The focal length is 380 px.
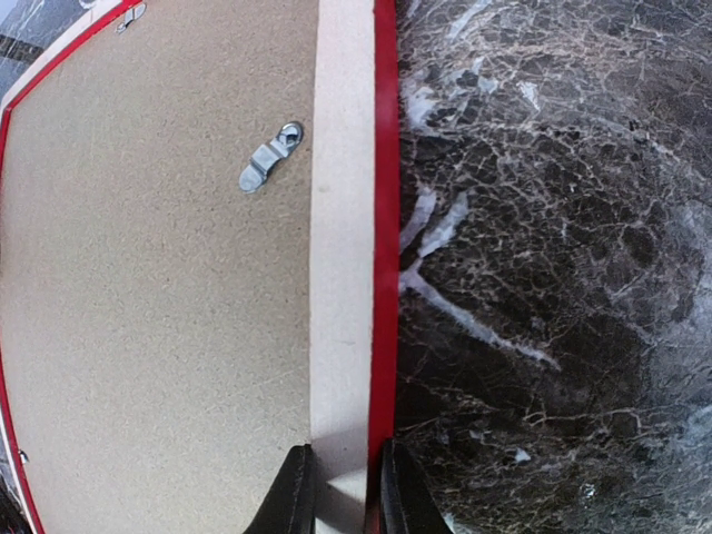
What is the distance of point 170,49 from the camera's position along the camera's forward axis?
12.0cm

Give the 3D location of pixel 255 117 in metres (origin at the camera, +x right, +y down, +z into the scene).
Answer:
(-0.027, -0.045, 0.105)

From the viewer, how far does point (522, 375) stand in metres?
0.09

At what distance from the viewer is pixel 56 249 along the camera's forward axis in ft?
0.50

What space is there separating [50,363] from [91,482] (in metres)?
0.07

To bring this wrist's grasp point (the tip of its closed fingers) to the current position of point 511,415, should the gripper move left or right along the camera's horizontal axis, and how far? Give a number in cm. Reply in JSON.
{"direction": "right", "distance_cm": 4.3}

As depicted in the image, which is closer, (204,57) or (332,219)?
(332,219)

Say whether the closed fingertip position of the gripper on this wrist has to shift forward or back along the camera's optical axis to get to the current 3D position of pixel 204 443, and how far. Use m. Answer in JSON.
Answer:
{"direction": "forward", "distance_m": 0.022}

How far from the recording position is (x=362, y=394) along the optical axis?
8.1cm

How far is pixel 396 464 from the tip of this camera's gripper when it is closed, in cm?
2.1

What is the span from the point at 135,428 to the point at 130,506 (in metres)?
0.05

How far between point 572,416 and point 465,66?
0.320ft

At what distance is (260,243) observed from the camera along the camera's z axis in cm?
10.4

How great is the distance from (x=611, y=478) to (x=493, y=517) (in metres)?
0.04

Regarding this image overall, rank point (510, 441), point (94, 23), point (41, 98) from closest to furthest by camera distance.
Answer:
point (510, 441), point (94, 23), point (41, 98)

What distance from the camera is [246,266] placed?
10.6 cm

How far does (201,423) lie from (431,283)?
8.8 cm

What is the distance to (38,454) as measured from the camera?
0.18 meters

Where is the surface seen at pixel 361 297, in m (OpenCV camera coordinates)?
(0.003, 0.006, 0.080)

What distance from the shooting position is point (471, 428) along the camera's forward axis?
92mm

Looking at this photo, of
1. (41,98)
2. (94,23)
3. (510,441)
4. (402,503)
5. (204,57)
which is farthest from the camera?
(41,98)

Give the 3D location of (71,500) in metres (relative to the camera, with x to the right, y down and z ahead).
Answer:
(-0.173, 0.146, 0.166)

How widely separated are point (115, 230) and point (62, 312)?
0.206 feet

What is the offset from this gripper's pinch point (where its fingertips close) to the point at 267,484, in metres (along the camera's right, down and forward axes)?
(-0.025, 0.017, 0.012)

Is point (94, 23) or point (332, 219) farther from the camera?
point (94, 23)

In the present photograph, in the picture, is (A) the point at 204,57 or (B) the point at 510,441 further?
(A) the point at 204,57

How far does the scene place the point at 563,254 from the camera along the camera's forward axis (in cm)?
8.3
